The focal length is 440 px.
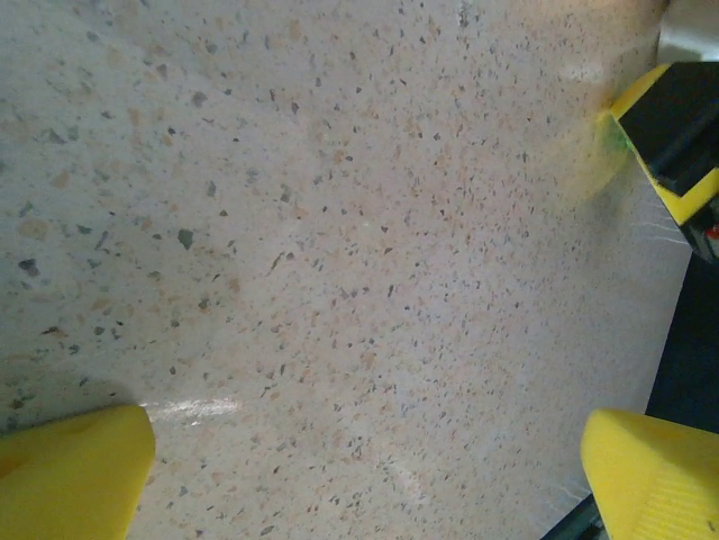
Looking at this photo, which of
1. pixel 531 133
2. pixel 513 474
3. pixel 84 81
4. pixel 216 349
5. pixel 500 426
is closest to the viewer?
pixel 84 81

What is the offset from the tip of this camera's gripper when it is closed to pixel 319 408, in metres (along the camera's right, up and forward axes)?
(-0.014, -0.009, 0.042)

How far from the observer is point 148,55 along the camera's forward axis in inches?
3.17

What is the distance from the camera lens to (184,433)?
0.103 meters

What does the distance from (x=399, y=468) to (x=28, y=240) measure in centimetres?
15.1

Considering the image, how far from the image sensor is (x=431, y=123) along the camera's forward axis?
0.143 metres

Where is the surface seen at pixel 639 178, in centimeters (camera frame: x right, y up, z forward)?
(21.8, 7.1, 33.7)

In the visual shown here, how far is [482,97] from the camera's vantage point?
0.161 meters

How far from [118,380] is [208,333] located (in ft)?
0.068

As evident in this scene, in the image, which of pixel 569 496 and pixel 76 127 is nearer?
pixel 76 127

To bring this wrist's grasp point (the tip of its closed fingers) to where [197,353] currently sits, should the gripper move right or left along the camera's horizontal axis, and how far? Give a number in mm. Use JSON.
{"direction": "left", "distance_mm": 39}

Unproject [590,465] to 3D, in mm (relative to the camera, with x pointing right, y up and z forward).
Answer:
(48, -41, 90)

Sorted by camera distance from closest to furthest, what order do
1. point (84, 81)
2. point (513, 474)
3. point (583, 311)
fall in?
1. point (84, 81)
2. point (513, 474)
3. point (583, 311)

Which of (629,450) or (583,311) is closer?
(629,450)

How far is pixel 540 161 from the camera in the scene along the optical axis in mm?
207

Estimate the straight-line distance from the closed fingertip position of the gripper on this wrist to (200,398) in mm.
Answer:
41

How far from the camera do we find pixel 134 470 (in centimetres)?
8.8

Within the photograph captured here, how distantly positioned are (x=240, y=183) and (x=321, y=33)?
42 mm

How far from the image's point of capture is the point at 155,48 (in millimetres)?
81

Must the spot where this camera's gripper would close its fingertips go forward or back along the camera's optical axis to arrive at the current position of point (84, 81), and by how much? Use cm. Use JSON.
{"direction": "back", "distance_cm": 1.9}

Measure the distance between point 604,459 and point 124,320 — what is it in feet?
0.326

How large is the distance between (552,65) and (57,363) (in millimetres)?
212

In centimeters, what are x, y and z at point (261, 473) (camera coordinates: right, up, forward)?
(-2.8, -5.8, 12.3)

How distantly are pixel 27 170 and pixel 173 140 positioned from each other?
0.083 feet

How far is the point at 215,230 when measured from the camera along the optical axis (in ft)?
0.320

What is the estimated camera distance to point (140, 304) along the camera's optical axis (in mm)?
89
